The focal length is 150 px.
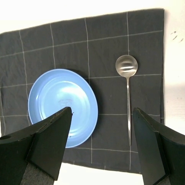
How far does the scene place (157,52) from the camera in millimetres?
310

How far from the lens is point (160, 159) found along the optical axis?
68mm

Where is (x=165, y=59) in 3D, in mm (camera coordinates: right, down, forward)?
(158, -70, 309)

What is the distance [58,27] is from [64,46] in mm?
51

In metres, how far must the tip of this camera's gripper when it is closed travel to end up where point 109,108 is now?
0.218

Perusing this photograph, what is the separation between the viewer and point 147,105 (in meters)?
0.329

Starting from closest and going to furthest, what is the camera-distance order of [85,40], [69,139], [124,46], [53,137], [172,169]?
[172,169] < [53,137] < [124,46] < [85,40] < [69,139]

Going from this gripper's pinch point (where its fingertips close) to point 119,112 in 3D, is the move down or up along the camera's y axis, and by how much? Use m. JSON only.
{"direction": "down", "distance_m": 0.029}

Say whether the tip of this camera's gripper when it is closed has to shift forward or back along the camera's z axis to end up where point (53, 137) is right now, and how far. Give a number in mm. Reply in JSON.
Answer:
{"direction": "back", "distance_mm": 45}

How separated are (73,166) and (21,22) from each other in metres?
0.425

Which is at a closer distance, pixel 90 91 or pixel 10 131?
pixel 90 91

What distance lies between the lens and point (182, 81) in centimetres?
30.1

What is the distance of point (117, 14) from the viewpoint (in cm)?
33.5

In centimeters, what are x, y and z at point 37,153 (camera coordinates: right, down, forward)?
(-2.8, 3.2, 8.2)

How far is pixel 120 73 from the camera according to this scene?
33.7cm

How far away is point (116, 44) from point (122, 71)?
0.066 m

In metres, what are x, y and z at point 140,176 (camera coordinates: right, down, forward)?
(0.115, 0.203, 0.355)

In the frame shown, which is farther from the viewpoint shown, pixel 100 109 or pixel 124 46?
pixel 100 109

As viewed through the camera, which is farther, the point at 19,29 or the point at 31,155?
the point at 19,29

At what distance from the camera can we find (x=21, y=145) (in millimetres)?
67

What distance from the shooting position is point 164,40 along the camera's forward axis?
30.7 centimetres

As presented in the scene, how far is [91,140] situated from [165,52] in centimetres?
27.3

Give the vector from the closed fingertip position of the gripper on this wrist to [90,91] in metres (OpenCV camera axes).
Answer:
(-0.012, -0.020, 0.208)

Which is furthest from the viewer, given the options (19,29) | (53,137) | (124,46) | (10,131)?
(10,131)

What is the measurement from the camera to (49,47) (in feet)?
1.346

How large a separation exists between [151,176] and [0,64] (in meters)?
0.515

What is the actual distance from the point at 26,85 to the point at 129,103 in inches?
11.60
